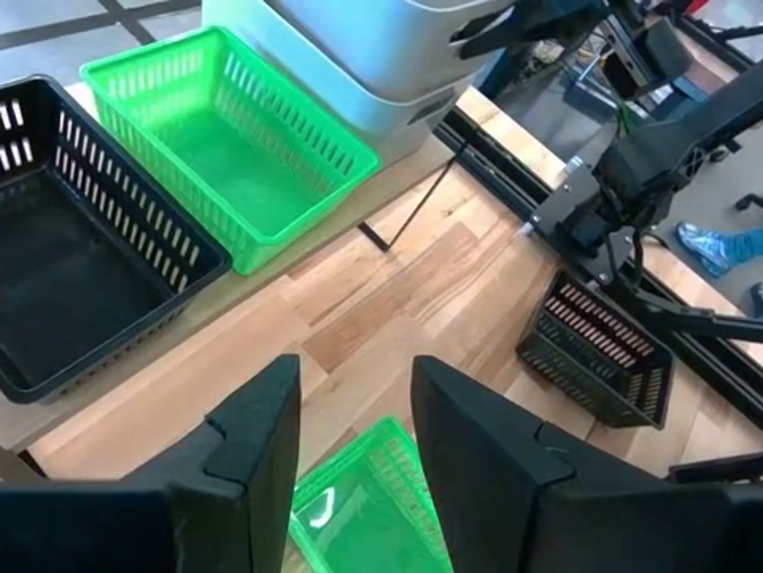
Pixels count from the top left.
**If every pixel's y were replaced by height minus y, which side would the black basket seen at (40, 239) land on, right or left?**
Left

**Would the green basket seen at (231, 136) have to move rightward in the picture to reach its centre?**
Yes

**Hit the green basket seen at (231, 136) sideways toward the farthest side edge of the frame. Which way is that, right or left?**
Right

**Is the left half of the image free of the black basket seen at (40, 239)?**
No

